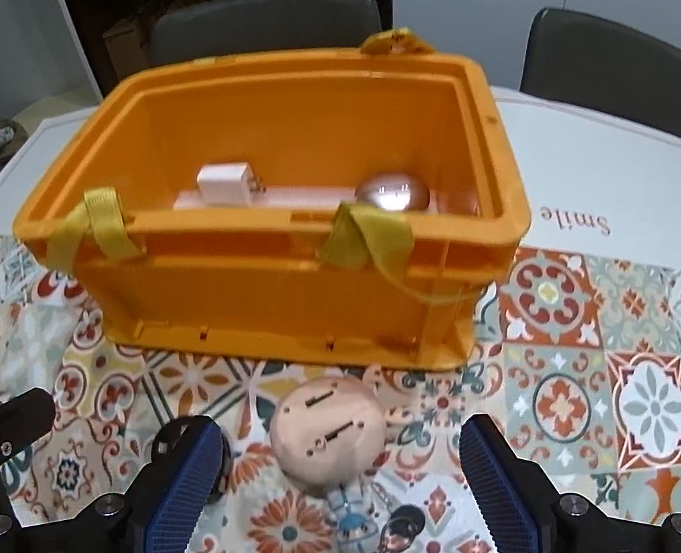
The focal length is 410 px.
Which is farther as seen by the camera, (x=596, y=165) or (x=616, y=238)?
(x=596, y=165)

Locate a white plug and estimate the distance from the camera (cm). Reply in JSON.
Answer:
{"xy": [226, 183], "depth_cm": 35.0}

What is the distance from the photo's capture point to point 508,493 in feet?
0.259

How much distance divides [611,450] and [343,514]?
0.653ft

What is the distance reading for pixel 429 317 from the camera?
9.21 inches

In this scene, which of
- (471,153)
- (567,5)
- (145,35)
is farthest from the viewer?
(145,35)

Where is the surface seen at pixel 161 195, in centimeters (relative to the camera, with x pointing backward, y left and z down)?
(-36.3, 16.9, -8.0)

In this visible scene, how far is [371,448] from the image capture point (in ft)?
0.725

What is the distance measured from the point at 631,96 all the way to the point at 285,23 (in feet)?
1.774

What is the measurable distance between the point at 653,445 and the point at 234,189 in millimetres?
412

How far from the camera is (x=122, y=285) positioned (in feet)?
0.796

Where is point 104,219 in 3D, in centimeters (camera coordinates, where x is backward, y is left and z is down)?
(-17.8, 11.5, -3.0)

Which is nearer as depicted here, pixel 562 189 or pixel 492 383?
pixel 492 383

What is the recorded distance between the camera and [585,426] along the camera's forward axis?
9.76 inches

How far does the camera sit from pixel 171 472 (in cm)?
8.4

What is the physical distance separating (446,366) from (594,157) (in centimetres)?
36.0

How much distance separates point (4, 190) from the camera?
0.482m

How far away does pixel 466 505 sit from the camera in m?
0.226
